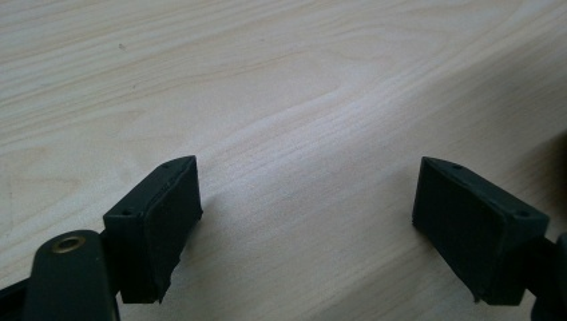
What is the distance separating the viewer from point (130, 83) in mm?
136

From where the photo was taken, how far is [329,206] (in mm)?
107

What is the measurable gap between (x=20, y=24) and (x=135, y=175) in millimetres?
123

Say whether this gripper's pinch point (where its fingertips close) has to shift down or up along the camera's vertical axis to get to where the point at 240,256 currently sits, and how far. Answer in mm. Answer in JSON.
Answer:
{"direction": "down", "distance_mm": 25}

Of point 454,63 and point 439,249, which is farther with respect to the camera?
point 454,63

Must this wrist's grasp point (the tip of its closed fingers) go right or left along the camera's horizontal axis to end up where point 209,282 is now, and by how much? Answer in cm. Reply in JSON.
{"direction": "left", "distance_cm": 3.4}

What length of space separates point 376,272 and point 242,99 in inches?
3.49

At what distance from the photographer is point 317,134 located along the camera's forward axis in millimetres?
122

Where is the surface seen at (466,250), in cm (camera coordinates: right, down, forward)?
(4.4, 2.2, 6.9)

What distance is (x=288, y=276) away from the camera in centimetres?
9.6

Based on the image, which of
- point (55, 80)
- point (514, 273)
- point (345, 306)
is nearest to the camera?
point (514, 273)

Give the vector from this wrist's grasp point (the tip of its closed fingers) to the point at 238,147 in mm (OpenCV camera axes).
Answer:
(-28, -13, 6)

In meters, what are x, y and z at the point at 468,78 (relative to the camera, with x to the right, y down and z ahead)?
(0.088, -0.039, 0.138)

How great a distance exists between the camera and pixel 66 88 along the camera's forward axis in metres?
0.14

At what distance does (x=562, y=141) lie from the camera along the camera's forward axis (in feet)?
0.40

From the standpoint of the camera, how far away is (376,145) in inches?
4.72

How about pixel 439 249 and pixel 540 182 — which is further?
pixel 540 182

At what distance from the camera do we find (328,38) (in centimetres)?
15.1

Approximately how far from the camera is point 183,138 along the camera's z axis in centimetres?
12.1

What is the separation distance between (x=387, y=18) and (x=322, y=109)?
0.246 ft

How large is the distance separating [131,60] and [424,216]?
146 millimetres

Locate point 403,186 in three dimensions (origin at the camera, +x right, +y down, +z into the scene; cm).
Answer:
(4.6, 1.0, 11.1)

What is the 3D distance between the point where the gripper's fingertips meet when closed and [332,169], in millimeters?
10

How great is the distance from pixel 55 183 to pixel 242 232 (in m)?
0.08

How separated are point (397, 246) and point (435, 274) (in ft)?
0.05

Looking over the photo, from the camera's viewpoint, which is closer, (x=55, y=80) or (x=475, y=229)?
(x=475, y=229)

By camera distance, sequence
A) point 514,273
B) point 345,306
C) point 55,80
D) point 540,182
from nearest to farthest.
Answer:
1. point 514,273
2. point 345,306
3. point 540,182
4. point 55,80
